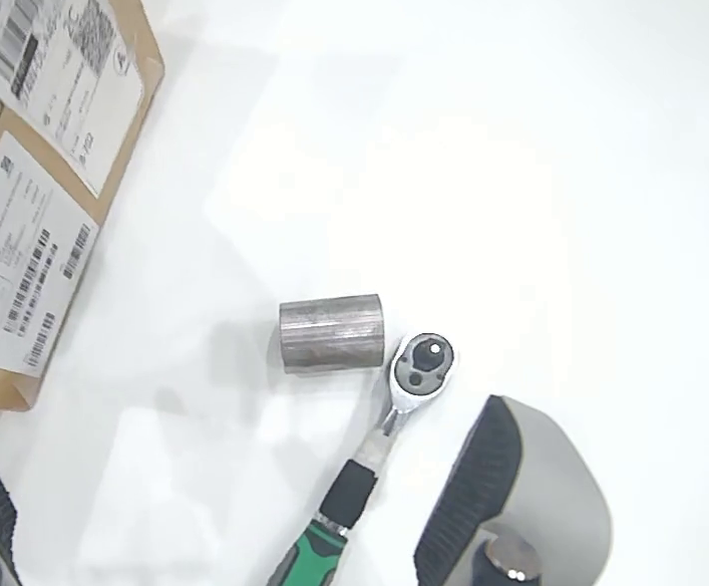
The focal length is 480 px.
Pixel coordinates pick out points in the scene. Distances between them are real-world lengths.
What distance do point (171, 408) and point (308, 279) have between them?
0.360ft

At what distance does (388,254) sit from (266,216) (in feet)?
0.24

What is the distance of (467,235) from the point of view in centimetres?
29.6

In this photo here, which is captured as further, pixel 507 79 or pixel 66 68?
pixel 507 79

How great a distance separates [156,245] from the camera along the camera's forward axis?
28.6 centimetres

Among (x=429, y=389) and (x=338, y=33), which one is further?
(x=338, y=33)

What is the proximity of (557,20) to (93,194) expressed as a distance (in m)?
0.29

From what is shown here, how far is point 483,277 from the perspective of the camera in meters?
0.29

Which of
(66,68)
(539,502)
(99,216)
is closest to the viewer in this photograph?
(539,502)

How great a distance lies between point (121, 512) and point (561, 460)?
0.818 ft

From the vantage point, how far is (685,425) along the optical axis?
0.28 m

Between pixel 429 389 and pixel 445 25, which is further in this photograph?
pixel 445 25

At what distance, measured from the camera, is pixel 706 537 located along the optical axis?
0.865 feet

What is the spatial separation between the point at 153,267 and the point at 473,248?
0.19 metres

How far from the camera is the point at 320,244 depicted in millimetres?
291

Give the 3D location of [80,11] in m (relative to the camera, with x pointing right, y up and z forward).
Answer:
(-0.122, 0.129, 0.216)

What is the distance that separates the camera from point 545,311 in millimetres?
288

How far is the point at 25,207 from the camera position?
211 mm

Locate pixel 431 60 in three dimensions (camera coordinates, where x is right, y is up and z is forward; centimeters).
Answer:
(4.4, 13.5, 32.2)

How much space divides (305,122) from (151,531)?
259 mm

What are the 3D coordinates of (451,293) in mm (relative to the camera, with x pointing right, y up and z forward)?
(52, -3, 288)

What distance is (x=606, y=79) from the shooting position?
0.32 meters

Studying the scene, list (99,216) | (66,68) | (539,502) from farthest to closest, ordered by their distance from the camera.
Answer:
(99,216)
(66,68)
(539,502)
